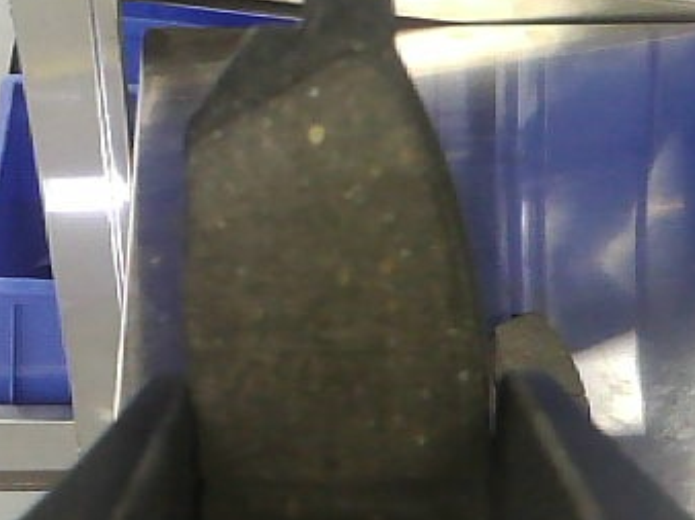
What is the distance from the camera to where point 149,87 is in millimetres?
602

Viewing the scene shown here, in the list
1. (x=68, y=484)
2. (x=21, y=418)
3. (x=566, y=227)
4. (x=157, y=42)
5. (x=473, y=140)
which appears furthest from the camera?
(x=21, y=418)

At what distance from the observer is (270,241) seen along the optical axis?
10.5cm

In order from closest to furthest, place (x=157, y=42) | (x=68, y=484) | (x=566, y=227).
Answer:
(x=68, y=484) → (x=566, y=227) → (x=157, y=42)

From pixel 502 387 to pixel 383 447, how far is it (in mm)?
16

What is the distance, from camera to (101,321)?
0.816m

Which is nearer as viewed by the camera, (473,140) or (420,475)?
(420,475)

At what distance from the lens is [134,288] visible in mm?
464

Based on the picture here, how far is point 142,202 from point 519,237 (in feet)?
0.624

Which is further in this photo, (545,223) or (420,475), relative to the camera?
(545,223)

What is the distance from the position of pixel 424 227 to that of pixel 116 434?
0.037 m

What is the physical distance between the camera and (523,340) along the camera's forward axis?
17.45 inches

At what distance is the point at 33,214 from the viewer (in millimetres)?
1064

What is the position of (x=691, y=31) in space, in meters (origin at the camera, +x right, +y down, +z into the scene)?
(0.241, -0.160, 0.703)

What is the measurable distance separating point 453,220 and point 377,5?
0.085 feet

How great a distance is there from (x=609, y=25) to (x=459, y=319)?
25.07 inches

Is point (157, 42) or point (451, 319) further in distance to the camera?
point (157, 42)

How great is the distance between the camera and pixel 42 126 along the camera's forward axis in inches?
26.81

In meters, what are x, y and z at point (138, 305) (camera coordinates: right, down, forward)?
(-0.093, 0.020, 0.454)

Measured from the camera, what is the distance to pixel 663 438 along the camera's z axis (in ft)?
1.371

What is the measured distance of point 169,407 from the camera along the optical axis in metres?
0.105

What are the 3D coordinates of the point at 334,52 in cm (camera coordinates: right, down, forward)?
(-0.1, -2.2, 10.6)
